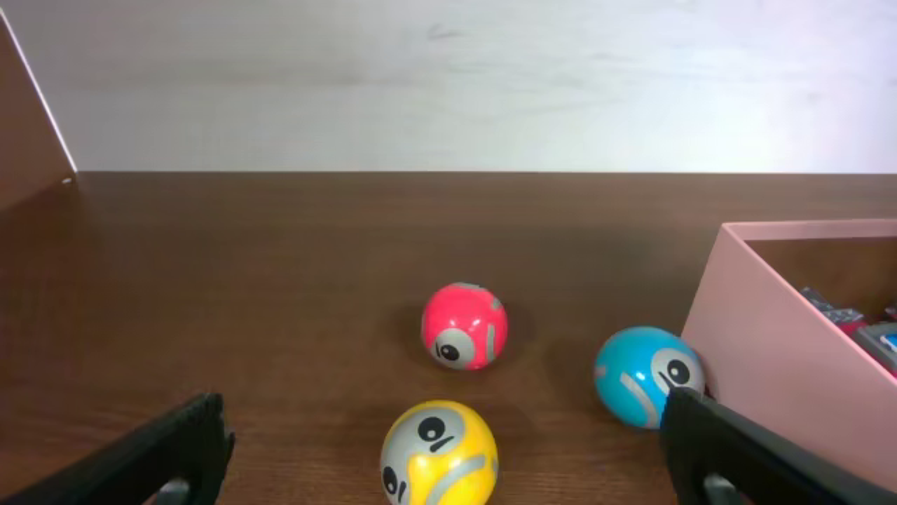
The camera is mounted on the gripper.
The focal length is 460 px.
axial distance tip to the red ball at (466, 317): 173 millimetres
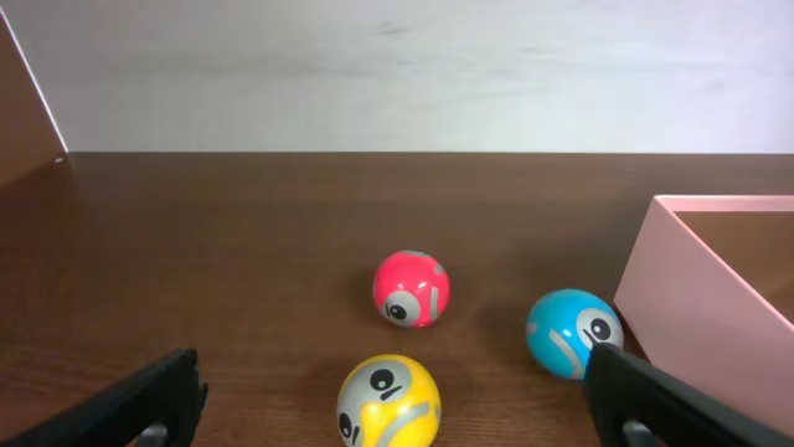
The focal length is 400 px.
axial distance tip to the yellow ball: 72 millimetres
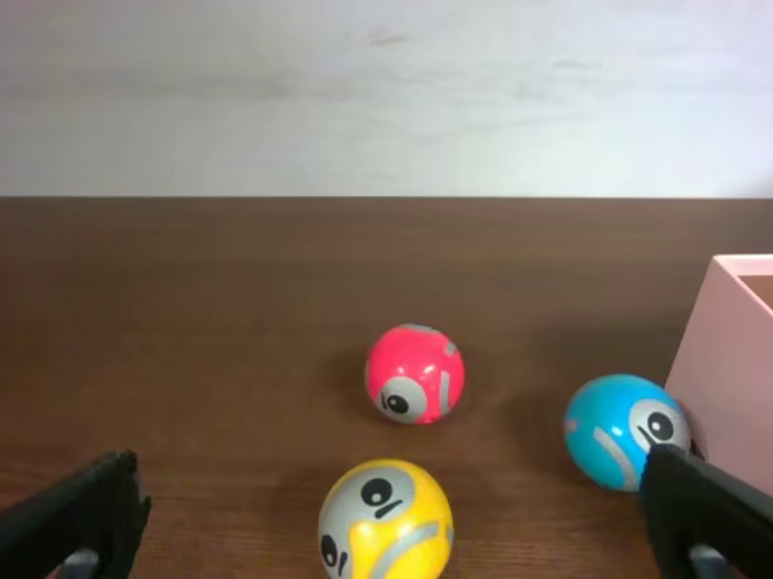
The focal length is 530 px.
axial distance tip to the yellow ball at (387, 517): 73 millimetres
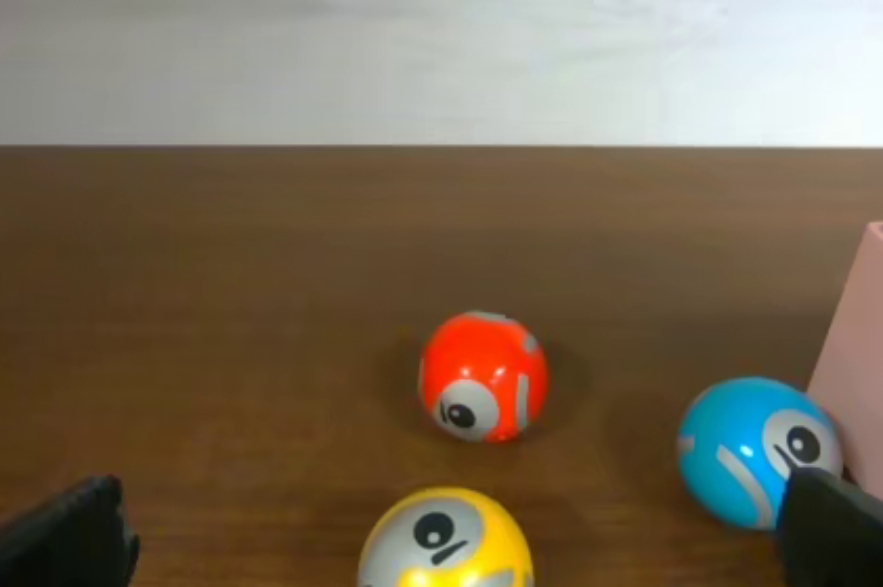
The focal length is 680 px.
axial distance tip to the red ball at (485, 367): 171 millimetres
